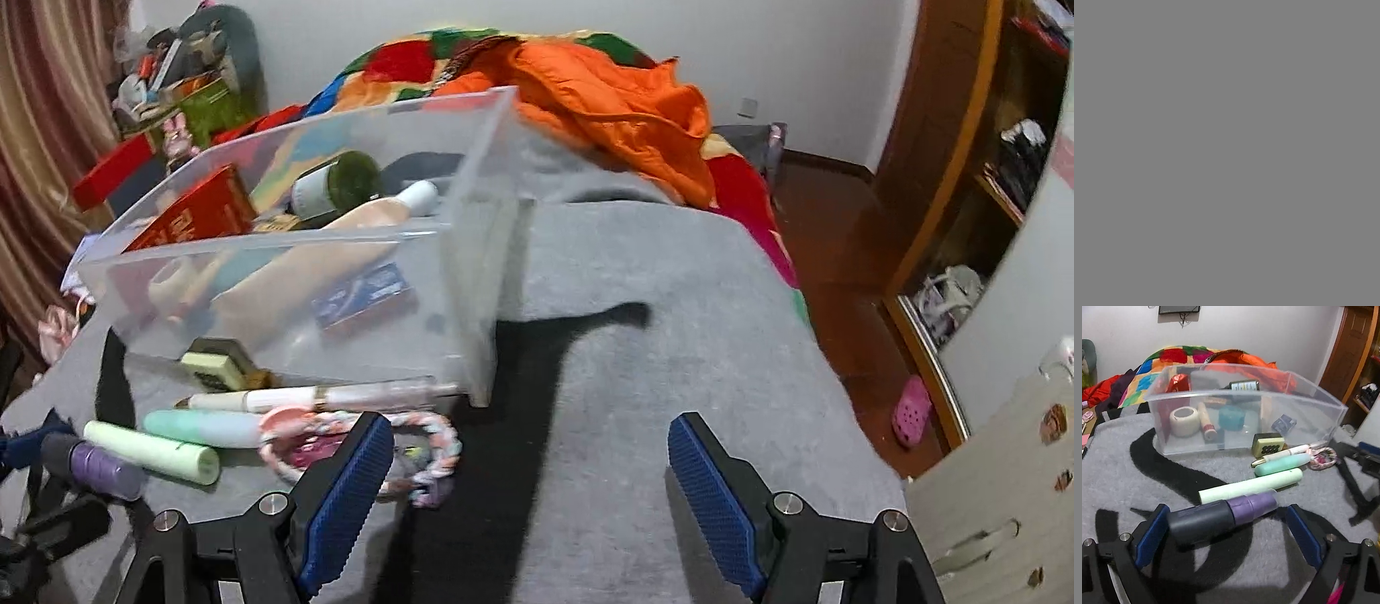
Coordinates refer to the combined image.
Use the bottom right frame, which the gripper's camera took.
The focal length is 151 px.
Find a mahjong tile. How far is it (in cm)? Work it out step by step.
Location: (1268, 444)
Edges: (1263, 433), (1271, 454)
Apparent size = sqrt((1271 - 1263)^2 + (454 - 433)^2) = 22 px
True size ≈ 2.6 cm
Distance from the camera = focal length * true size / apparent size = 151 * 2.6 / 22 = 17.8 cm
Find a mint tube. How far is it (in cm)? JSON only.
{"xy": [1282, 464], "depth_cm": 14.9}
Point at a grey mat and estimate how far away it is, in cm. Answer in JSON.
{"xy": [1113, 482], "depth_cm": 12.5}
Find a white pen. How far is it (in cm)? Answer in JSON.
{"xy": [1287, 452], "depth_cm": 17.3}
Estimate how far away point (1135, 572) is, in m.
0.042
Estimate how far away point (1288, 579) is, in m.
0.083
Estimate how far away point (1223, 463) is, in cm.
16.2
